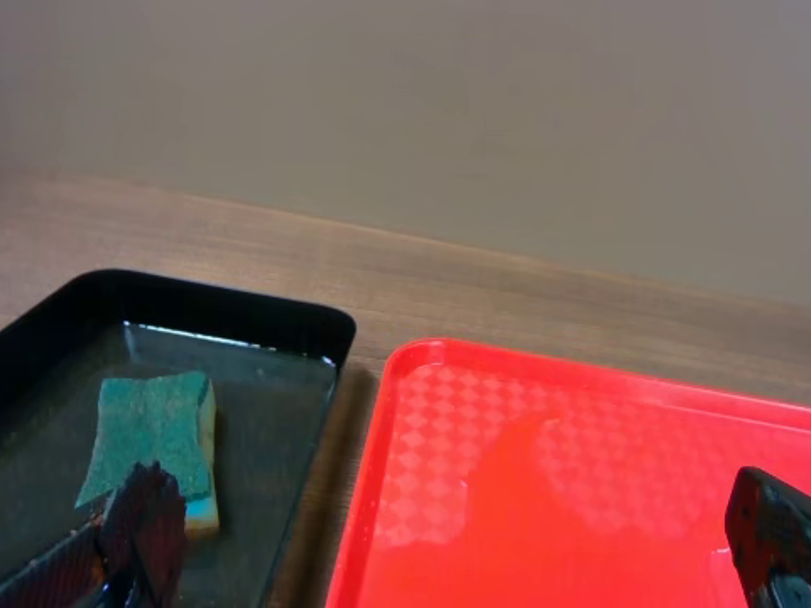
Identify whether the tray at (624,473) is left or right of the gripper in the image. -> right
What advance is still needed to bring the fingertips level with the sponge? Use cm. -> 14 centimeters
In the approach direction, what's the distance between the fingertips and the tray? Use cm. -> 20 centimeters
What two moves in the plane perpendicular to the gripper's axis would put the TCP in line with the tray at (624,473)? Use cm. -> 11 centimeters to the right, 18 centimeters down
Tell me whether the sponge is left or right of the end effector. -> left
